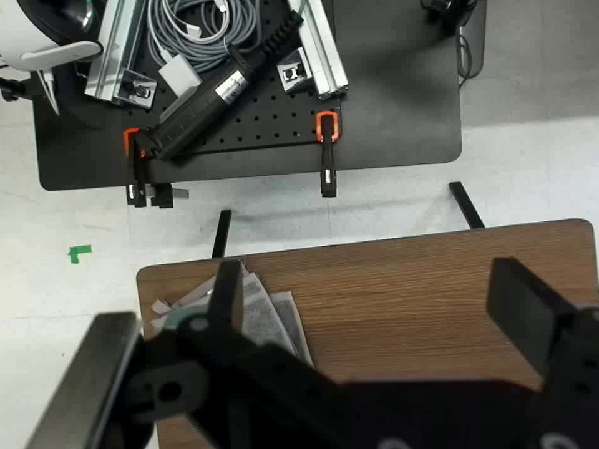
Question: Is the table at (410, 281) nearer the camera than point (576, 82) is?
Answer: yes

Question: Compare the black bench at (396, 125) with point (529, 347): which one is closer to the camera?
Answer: Point (529, 347) is in front.

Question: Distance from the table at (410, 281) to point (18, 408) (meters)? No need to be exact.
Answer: Close to 1.49 meters.

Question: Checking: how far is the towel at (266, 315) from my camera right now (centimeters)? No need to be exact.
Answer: The towel at (266, 315) sits about 62 centimeters away.

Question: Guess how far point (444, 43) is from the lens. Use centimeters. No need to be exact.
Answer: Around 60 centimeters.

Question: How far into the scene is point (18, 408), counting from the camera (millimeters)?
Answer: 1501 millimeters from the camera.

